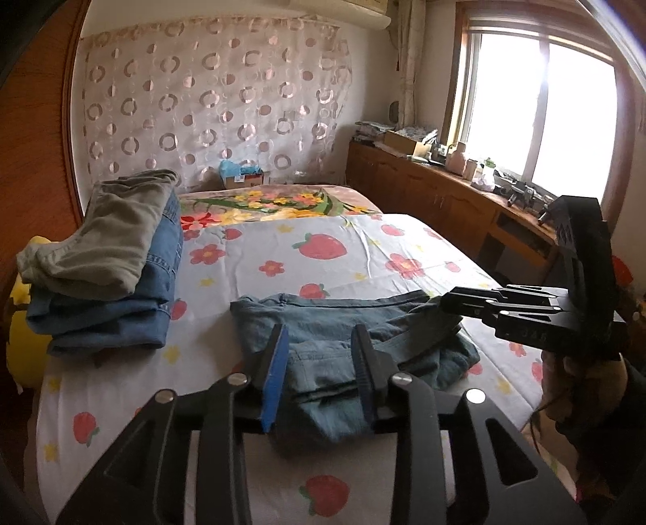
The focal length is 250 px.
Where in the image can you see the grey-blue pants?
[343, 335]

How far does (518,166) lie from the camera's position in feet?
4.128

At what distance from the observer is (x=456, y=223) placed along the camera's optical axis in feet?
4.453

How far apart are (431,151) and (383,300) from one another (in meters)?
1.869

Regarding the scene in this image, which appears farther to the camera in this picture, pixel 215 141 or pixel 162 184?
pixel 215 141

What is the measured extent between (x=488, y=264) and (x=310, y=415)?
1.663 meters

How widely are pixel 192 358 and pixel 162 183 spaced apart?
0.216m

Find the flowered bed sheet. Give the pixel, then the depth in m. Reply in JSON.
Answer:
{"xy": [323, 250], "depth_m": 0.388}

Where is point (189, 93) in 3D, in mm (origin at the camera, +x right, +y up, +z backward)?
(-969, 1293, -1299)

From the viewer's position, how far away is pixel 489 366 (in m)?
0.227

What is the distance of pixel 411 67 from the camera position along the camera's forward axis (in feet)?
4.972

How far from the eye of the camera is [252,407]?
6.7cm

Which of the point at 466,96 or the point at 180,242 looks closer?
the point at 180,242

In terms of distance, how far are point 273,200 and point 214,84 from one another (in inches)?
45.29

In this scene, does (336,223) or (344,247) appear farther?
(336,223)

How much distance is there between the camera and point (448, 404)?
0.214ft

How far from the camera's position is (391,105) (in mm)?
1982

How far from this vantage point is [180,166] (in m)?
1.604

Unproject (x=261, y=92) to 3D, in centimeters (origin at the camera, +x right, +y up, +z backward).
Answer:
(-46.3, 137.9, -154.4)

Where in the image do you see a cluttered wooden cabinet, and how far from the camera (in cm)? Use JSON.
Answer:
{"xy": [444, 190], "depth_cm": 138.2}

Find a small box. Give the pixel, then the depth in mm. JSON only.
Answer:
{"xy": [242, 178], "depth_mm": 1736}
